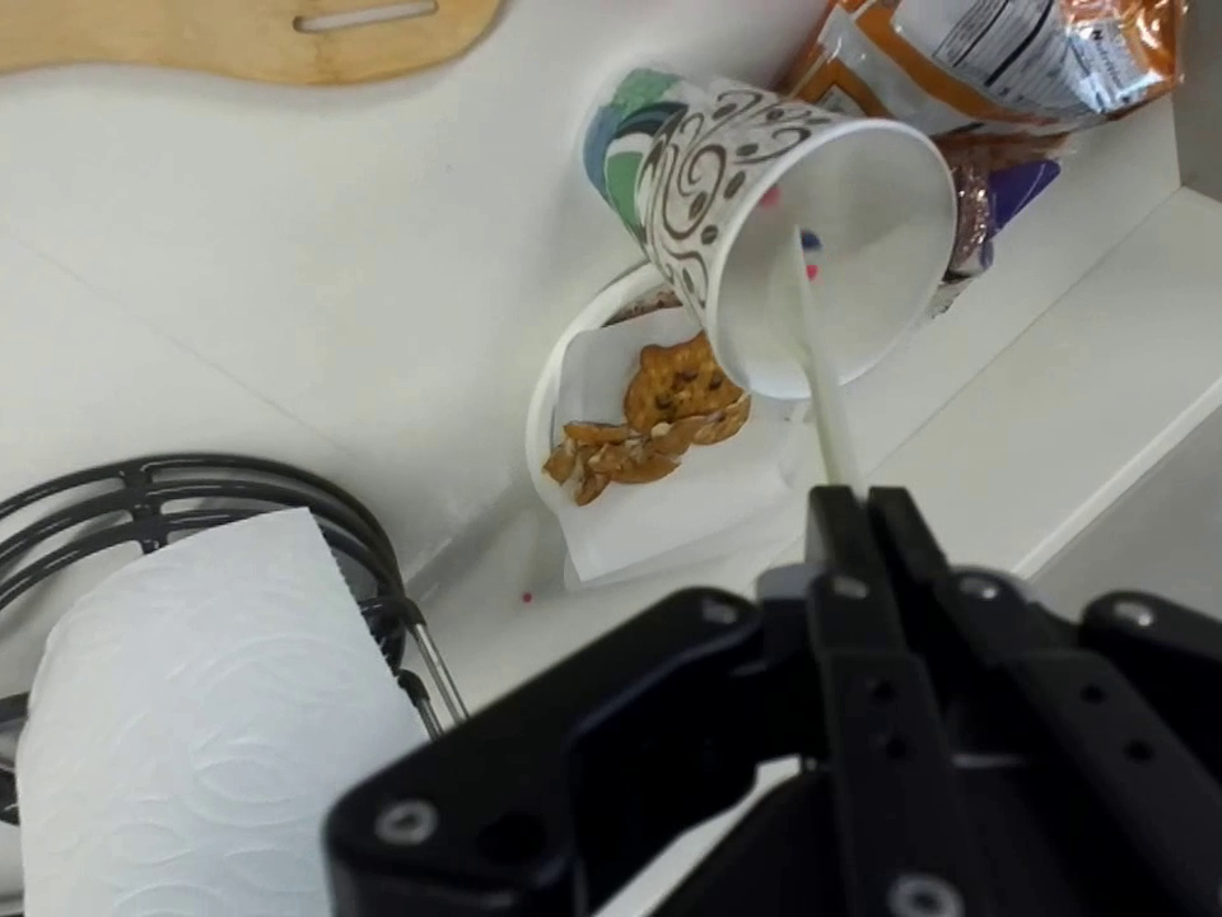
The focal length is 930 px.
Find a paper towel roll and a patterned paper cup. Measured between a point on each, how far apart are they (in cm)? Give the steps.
Paper towel roll: pixel (213, 715), depth: about 25.6 cm
Patterned paper cup: pixel (696, 190), depth: about 26.2 cm
Difference in the image plane: about 19.7 cm
Depth difference = 26.2 - 25.6 = 0.6 cm
Straight-line distance = sqrt(difference in the image plane^2 + depth difference^2) = sqrt(19.7^2 + 0.6^2) = 19.7 cm
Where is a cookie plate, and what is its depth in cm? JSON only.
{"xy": [545, 406], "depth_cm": 37.4}
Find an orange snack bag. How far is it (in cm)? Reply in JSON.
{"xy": [999, 59], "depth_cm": 32.4}
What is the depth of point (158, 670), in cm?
26.7
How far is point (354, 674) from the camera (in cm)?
27.5
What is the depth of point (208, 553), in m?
0.295
